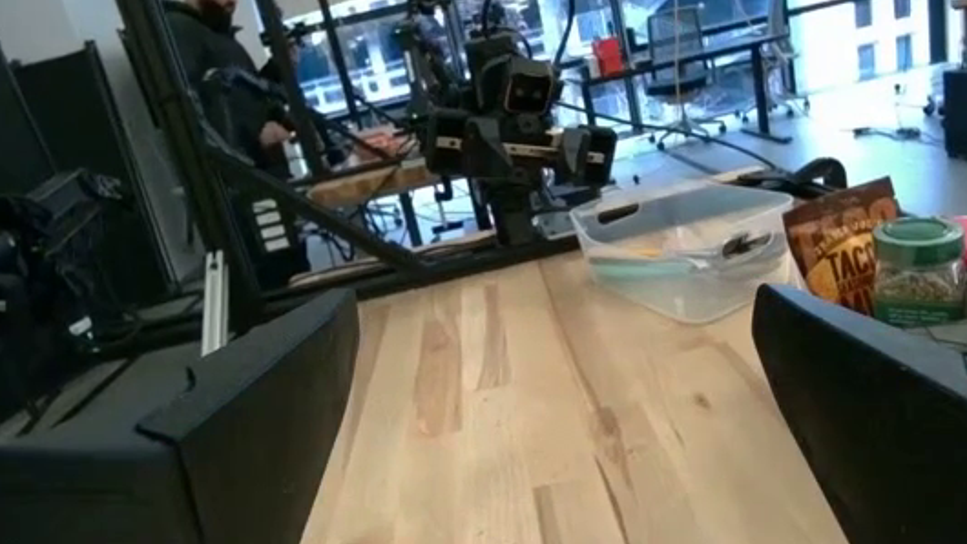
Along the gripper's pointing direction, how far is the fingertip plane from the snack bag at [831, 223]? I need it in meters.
Approximately 0.265m.
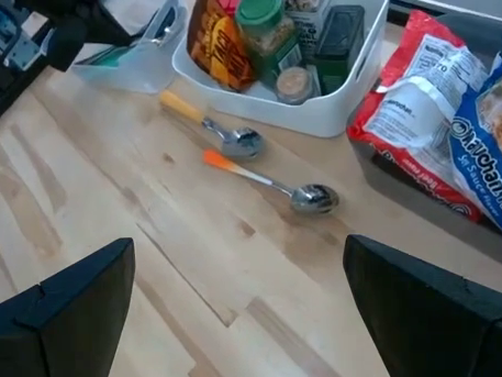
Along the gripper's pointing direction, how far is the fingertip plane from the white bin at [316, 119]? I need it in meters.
Approximately 0.246m.
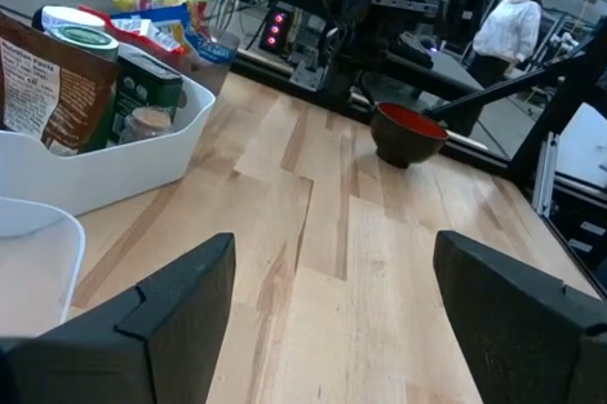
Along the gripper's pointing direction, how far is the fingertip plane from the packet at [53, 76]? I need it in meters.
Approximately 0.174m.
